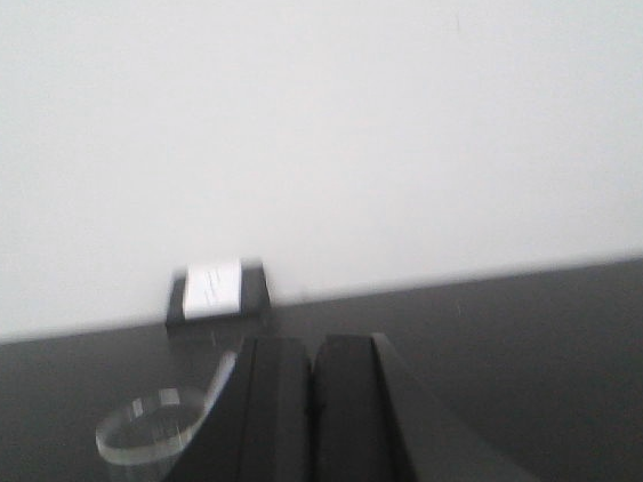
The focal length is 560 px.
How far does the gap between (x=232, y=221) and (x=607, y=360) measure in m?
0.551

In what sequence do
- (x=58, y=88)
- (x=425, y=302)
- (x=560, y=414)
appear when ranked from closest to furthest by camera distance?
(x=560, y=414)
(x=425, y=302)
(x=58, y=88)

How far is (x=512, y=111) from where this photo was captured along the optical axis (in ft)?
2.728

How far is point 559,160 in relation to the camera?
2.770 ft

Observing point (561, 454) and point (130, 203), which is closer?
point (561, 454)

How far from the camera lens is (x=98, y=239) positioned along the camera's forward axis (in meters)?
0.903

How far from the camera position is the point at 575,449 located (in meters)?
0.428

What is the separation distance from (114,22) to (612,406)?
2.610 feet

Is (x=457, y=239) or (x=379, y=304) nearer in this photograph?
(x=379, y=304)

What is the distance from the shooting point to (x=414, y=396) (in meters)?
0.093

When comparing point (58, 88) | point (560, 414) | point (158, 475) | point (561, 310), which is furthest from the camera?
point (58, 88)

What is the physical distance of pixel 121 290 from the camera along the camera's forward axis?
3.020 ft

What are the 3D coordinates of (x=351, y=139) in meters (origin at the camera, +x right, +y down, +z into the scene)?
(0.045, -0.153, 0.851)

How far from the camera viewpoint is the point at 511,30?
80.6cm

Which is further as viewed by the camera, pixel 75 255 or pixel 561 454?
pixel 75 255

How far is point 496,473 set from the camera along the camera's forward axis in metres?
0.072

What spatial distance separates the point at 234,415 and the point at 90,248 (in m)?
0.892

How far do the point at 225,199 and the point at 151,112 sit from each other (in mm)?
173

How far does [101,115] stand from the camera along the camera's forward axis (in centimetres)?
85.9

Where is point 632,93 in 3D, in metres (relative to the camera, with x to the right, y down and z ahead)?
(0.446, -0.213, 0.818)

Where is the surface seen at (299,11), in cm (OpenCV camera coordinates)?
(-3.1, -33.3, 81.3)

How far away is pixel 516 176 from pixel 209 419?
834 mm

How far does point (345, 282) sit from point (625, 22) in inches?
21.63
